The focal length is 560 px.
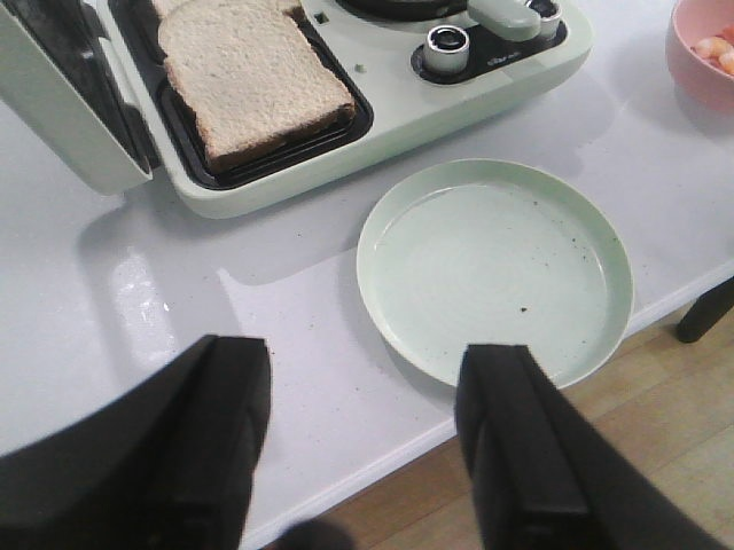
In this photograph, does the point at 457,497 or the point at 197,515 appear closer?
the point at 197,515

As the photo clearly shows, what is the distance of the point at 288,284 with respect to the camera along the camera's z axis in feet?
1.29

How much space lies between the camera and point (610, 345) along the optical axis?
13.89 inches

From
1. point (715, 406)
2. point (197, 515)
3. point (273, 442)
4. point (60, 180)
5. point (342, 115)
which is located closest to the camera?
point (197, 515)

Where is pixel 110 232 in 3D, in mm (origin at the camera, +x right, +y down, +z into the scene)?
(-190, -13, 419)

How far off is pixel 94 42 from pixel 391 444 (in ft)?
1.07

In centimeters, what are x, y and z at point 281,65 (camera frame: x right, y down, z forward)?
(-6.1, -12.9, 39.6)

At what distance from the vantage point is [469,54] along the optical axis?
16.91 inches

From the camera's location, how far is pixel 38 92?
0.25 m

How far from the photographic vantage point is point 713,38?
1.645 feet

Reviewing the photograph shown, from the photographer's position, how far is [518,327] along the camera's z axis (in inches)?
14.65

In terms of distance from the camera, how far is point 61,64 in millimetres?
262

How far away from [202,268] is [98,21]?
0.22m

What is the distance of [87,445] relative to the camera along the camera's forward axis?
7.4 cm

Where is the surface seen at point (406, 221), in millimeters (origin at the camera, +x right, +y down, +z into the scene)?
(29, -21, 416)

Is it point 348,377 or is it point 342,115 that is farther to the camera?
point 342,115

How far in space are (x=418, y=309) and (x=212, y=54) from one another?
0.751ft

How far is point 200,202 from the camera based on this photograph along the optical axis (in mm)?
367

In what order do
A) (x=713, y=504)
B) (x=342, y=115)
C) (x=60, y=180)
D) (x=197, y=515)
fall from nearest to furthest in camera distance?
(x=197, y=515) < (x=342, y=115) < (x=60, y=180) < (x=713, y=504)

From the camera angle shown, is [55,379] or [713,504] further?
[713,504]

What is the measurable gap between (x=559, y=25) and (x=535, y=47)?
0.115 feet

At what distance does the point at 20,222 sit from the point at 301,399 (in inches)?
10.09

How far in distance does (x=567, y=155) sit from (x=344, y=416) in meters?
0.28
